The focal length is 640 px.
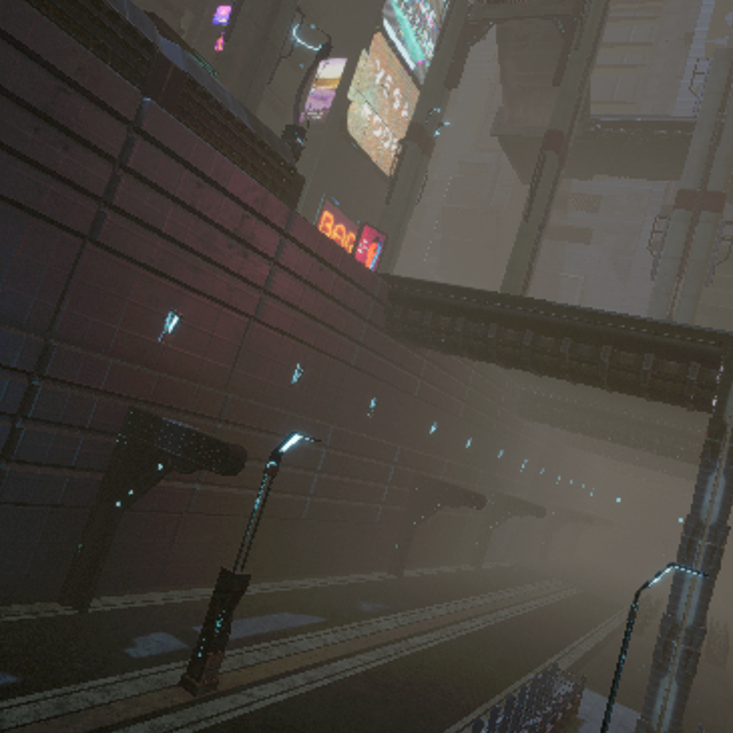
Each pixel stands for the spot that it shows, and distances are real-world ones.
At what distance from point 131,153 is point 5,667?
35.5ft

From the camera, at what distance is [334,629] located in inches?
802

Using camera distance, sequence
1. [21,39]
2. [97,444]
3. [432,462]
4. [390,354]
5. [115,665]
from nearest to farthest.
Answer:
[21,39] < [115,665] < [97,444] < [390,354] < [432,462]

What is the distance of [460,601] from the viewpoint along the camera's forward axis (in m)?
30.1

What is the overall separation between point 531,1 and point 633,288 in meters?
21.6

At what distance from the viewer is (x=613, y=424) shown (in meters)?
39.6

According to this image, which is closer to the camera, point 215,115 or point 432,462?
point 215,115

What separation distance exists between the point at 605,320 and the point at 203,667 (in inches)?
621

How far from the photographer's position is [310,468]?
23.8m

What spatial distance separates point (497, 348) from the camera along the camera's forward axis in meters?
23.3

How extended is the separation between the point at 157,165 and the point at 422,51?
108 ft

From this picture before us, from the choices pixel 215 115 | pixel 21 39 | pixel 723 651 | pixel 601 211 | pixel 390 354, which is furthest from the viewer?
pixel 601 211

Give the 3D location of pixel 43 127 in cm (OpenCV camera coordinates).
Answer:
(-652, -485, 1288)

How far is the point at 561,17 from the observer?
31793 mm

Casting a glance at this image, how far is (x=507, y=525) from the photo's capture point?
4671 cm

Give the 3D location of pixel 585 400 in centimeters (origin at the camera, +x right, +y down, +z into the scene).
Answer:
(1401, 211, 4093)

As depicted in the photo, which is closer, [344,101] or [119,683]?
[119,683]

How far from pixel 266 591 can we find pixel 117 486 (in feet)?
27.1

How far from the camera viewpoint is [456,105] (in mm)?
71190

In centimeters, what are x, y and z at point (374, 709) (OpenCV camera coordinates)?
(21, 805, 1548)

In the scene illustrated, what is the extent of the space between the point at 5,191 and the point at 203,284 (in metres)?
5.66

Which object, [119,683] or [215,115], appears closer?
[119,683]

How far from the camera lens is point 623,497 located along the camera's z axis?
74096mm
